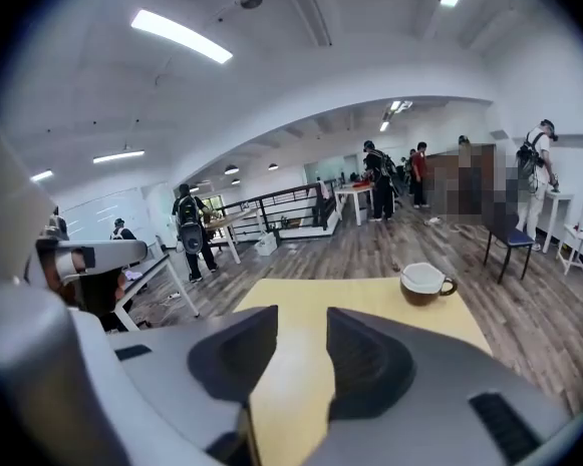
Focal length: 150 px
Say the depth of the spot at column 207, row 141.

3198 mm.

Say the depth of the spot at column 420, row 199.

3230 mm.

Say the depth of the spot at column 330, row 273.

1737 mm.

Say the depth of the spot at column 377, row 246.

2021 mm.

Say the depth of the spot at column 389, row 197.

2863 mm.

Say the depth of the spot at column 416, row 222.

2400 mm.

